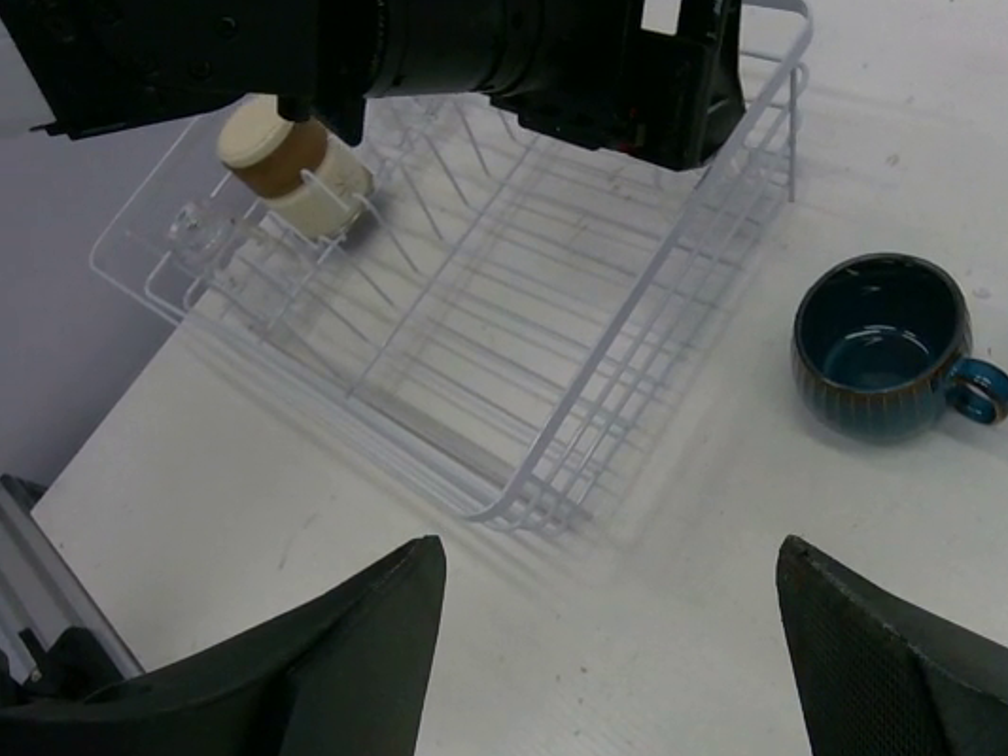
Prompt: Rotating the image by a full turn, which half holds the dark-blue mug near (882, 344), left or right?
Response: right

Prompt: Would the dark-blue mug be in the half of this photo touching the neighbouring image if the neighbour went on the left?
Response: no

